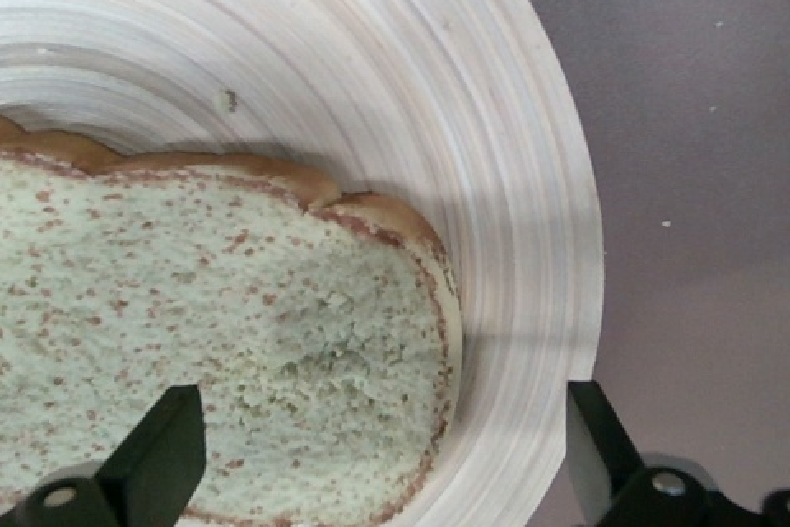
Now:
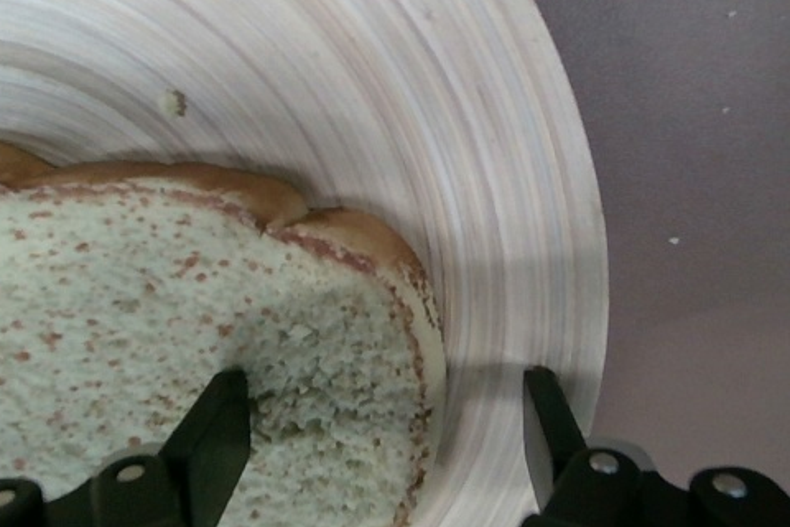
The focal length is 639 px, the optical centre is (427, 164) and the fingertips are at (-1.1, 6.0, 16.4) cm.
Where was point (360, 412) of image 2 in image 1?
[389, 371]
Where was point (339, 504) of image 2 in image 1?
[371, 453]
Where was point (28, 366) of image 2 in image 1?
[99, 329]
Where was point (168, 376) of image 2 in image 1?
[218, 340]
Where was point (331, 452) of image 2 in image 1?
[364, 408]
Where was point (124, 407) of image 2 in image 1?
[179, 368]
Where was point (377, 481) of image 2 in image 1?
[405, 432]
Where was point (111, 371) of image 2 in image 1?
[169, 335]
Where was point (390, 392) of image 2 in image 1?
[417, 353]
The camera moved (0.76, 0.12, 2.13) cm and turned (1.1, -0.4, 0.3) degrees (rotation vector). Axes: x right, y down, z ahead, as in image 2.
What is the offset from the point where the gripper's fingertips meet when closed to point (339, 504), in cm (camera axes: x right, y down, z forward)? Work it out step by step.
In image 1: (371, 453)
Lens distortion: small
Corrected for the turn = (371, 453) rotated by (-1.1, 0.4, -0.3) degrees = (377, 468)
Parallax in x = 377 − 339 = 38 px
Pixels from centre = 377 − 427 = -50 px
Depth = (focal length × move right − pixels from centre × move ahead) / parallax = (639 × 0.76 − (-50) × 2.13) / 38 = (485.64 − (-106.5)) / 38 = 592.14 / 38 = 15.6 cm
Right of the camera = (x − centre x) × depth / focal length = (339 − 427) × 15.6 / 639 = -2.1 cm
Down from the camera = (y − centre y) × depth / focal length = (504 − 164) × 15.6 / 639 = 8.3 cm
From the fingertips = (right, down, depth) − fingertips = (-2.1, 8.3, 15.6) − (-1.1, 6.0, 16.4) = (-1.0, 2.3, -0.8) cm
Between the fingers? no
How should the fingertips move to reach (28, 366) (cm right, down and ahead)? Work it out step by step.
In image 1: (99, 329)
Lens distortion: small
Corrected for the turn = (99, 329) rotated by (-1.1, 0.4, -0.3) degrees = (104, 343)
Parallax in x = 104 − 28 = 76 px
Pixels from centre = 104 − 427 = -323 px
Depth = (focal length × move right − pixels from centre × move ahead) / parallax = (639 × 0.76 − (-323) × 2.13) / 76 = (485.64 − (-687.99)) / 76 = 1173.63 / 76 = 15.4 cm
Right of the camera = (x − centre x) × depth / focal length = (28 − 427) × 15.4 / 639 = -9.6 cm
Down from the camera = (y − centre y) × depth / focal length = (366 − 164) × 15.4 / 639 = 4.9 cm
From the fingertips = (right, down, depth) − fingertips = (-9.6, 4.9, 15.4) − (-1.1, 6.0, 16.4) = (-8.5, -1.1, -1.0) cm
Between the fingers? no
